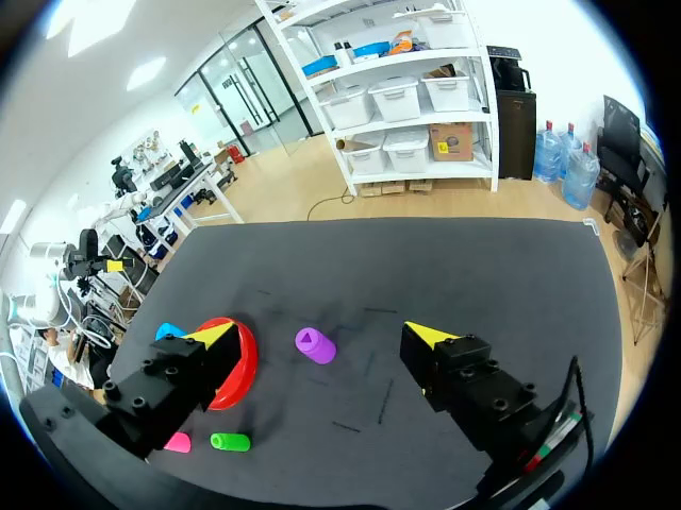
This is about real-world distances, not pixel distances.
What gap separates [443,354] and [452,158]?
163.0 centimetres

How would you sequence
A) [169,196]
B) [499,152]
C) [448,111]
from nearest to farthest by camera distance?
[448,111] → [499,152] → [169,196]

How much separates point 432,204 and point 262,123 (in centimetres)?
382.2

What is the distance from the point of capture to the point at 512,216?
102.8cm

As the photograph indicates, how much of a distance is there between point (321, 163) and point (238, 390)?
8.304 ft

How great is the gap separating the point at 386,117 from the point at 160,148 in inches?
204.13

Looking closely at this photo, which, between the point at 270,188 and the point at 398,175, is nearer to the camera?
the point at 398,175

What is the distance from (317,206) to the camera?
189.1 cm

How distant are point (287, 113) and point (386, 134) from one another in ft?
9.212

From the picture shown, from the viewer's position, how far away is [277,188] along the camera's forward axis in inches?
97.57

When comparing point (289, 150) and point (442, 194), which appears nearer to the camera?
point (442, 194)

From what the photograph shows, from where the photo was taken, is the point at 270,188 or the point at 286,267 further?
the point at 270,188

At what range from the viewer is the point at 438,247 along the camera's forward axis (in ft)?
1.048

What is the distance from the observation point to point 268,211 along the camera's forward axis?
7.149ft

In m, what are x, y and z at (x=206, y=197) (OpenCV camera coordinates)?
(-2.100, -0.892, 3.462)

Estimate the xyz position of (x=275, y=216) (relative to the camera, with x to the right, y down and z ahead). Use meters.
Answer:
(-0.494, -0.301, 2.075)

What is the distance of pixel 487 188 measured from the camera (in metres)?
1.240

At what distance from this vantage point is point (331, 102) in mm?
1183

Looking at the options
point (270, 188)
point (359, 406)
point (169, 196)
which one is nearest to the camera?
point (359, 406)

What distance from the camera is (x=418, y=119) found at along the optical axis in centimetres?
108.1

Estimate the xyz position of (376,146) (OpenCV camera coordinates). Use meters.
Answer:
(0.338, -0.709, 1.425)

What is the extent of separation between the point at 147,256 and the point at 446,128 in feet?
14.150

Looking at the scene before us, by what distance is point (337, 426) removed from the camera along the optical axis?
0.664ft
